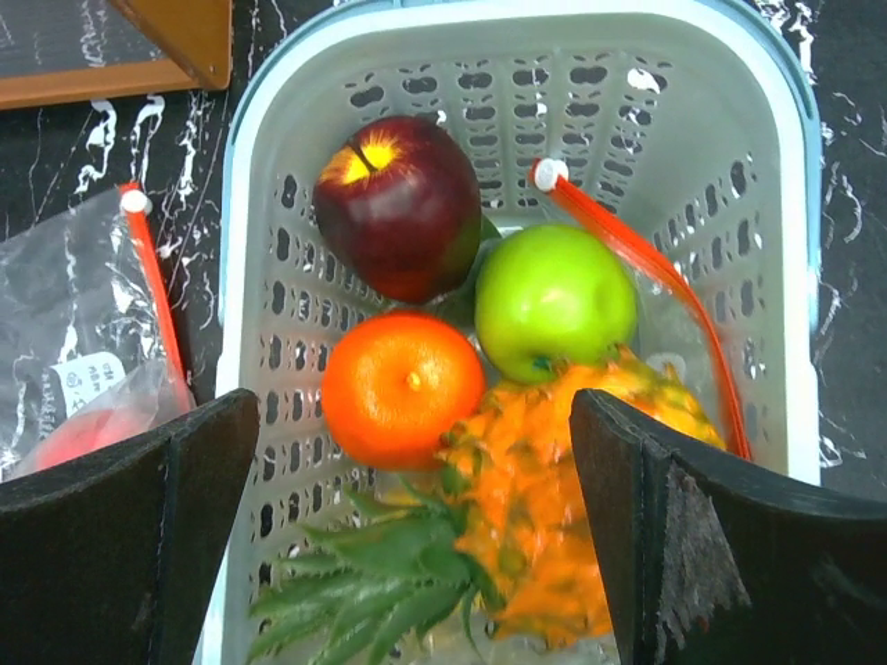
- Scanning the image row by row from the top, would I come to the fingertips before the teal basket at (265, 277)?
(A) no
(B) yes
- A
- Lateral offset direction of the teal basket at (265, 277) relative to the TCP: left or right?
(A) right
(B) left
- B
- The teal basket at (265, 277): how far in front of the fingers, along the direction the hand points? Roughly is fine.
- 3 inches
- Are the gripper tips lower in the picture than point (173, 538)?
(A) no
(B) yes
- A
